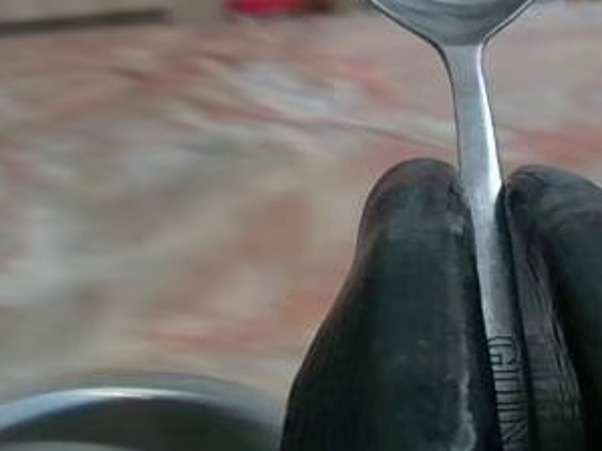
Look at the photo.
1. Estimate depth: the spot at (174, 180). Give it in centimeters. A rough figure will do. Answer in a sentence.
In camera coordinates, the spot at (174, 180) has a depth of 52 centimeters.
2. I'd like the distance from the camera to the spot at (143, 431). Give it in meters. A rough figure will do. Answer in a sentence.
Relative to the camera, the spot at (143, 431) sits at a depth of 0.24 meters.
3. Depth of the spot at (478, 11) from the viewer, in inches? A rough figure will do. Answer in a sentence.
Relative to the camera, the spot at (478, 11) sits at a depth of 5 inches.
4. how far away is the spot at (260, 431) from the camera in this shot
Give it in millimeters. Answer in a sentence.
The spot at (260, 431) sits 235 millimeters from the camera.
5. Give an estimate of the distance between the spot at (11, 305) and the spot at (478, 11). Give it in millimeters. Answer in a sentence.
Taking depth into account, the spot at (11, 305) and the spot at (478, 11) are 340 millimeters apart.
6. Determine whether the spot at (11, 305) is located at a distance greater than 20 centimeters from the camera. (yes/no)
Yes
